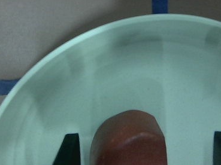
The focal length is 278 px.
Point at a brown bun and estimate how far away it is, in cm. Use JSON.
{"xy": [129, 153], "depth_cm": 14.0}
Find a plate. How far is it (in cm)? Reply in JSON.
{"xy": [199, 75], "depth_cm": 17.5}
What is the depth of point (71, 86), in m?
0.16
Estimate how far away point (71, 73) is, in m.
0.16
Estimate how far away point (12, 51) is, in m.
0.16
